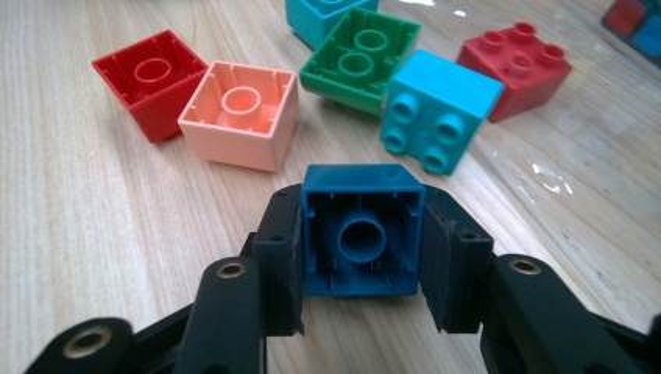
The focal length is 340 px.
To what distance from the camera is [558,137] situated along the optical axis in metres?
0.14

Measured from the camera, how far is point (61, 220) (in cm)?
11.6

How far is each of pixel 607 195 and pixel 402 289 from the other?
92 millimetres

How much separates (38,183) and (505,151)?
0.18 m

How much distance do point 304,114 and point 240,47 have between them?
0.180ft

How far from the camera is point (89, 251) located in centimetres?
11.0

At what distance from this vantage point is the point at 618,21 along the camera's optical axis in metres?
0.17

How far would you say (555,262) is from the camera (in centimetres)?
11.1

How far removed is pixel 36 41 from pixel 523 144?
230 millimetres

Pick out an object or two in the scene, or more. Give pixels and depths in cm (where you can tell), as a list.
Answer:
- dark blue building brick (362, 231)
- light blue brick (440, 109): 10.7 cm
- salmon brick (240, 116): 11.3 cm
- green brick (359, 59): 12.9 cm
- red brick (148, 92): 12.4 cm

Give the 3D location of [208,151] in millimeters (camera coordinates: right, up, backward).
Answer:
(-43, 13, -120)

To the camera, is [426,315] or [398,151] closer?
[426,315]

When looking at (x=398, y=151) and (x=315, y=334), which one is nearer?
(x=315, y=334)

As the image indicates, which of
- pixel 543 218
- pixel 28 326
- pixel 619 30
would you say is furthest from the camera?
pixel 619 30

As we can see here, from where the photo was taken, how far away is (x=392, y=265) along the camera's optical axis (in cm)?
9.0

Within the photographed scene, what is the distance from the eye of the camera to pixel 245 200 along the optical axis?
121mm

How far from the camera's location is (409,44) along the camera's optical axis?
129mm

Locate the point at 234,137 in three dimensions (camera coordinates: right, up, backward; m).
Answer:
(-0.030, 0.016, -0.108)
